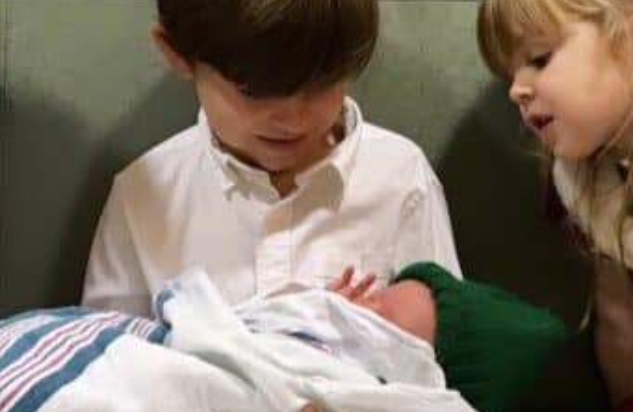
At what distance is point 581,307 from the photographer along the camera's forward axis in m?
1.37

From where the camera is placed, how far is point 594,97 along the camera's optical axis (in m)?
1.19

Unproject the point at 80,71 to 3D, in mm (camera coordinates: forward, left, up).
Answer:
(1354, 249, 143)

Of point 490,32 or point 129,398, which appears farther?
point 490,32

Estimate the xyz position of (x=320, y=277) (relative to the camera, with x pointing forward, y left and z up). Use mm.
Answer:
(1248, -3, -69)

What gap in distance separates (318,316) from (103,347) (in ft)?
0.62

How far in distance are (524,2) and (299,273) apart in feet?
1.09

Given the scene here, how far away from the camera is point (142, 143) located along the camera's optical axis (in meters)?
1.36

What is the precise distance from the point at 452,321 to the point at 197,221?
11.4 inches

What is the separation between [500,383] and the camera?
1148 mm

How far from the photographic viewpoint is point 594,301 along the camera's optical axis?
1.36 meters

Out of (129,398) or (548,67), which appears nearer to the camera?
(129,398)

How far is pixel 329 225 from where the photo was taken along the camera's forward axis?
127 cm

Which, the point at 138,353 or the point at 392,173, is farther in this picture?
the point at 392,173

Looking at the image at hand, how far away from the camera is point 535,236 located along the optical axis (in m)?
1.37

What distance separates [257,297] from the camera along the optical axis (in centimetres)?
121

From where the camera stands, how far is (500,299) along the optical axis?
1162 millimetres

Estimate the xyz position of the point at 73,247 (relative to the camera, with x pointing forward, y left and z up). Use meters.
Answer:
(1.35, 0.26, -0.04)

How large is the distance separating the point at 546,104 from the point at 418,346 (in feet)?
0.87

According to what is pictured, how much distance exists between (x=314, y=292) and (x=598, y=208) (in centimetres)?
30

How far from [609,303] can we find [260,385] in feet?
1.46
